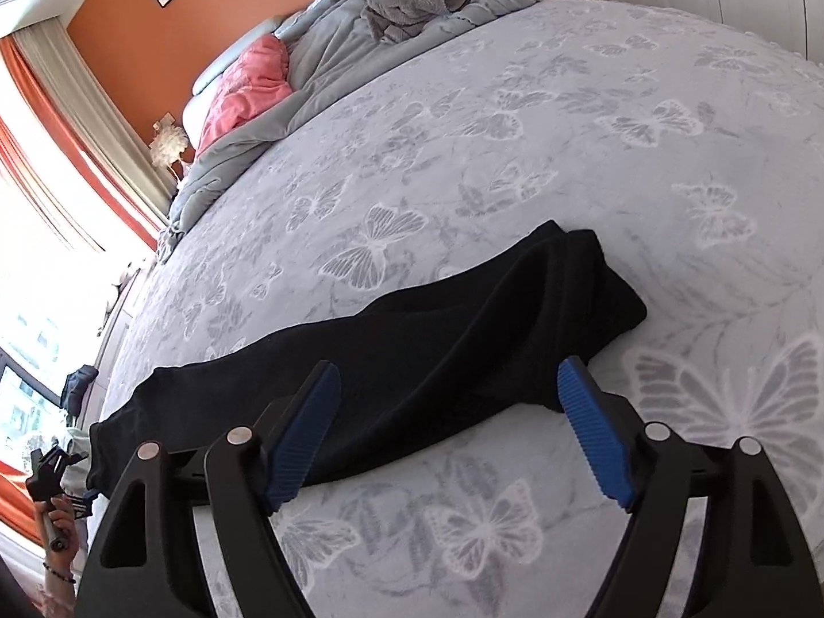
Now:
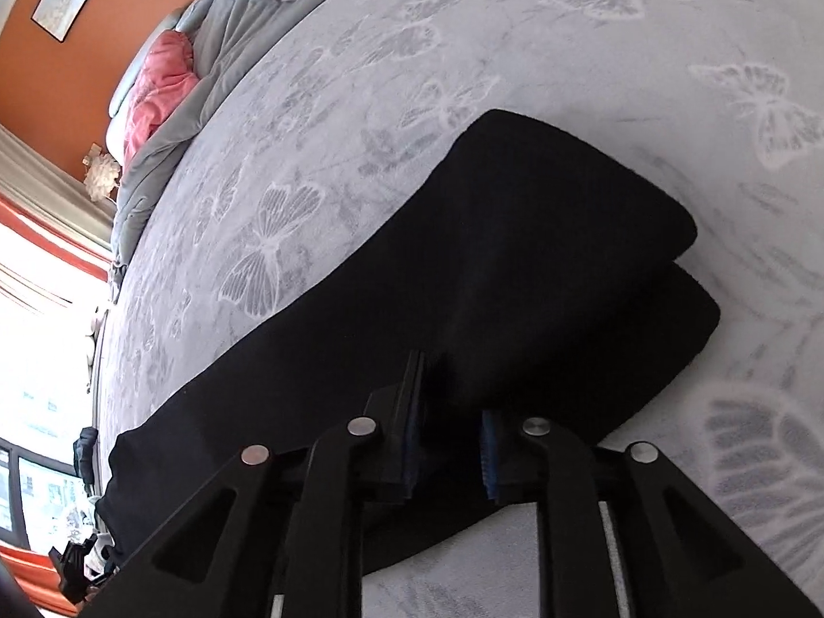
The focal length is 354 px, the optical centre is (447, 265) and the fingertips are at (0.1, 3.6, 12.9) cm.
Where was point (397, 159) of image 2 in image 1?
[485, 210]
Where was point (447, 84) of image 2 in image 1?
[524, 169]
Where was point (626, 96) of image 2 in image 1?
[628, 198]
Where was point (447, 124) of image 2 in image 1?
[521, 196]
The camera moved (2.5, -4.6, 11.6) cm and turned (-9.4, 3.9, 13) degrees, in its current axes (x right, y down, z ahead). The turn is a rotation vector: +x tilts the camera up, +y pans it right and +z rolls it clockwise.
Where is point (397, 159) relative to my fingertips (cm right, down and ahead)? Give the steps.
Match in image 1: (485, 210)
Lens distortion: too large to triangulate
Depth ~ 20.6 cm
Right of the camera ~ -3.0 cm
Down from the camera ~ -6.4 cm
Offset = (right, down, depth) - fingertips = (-3.0, -6.4, 20.6) - (0.1, 3.6, 12.9) = (-3.1, -10.0, 7.7) cm
Between the fingers? no
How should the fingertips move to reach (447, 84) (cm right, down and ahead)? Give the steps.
Match in image 1: (524, 169)
Lens distortion: too large to triangulate
Depth ~ 21.5 cm
Right of the camera ~ 0.0 cm
Down from the camera ~ -12.1 cm
Offset = (right, down, depth) - fingertips = (0.0, -12.1, 21.5) - (0.1, 3.6, 12.9) = (-0.1, -15.7, 8.6) cm
Between the fingers? no
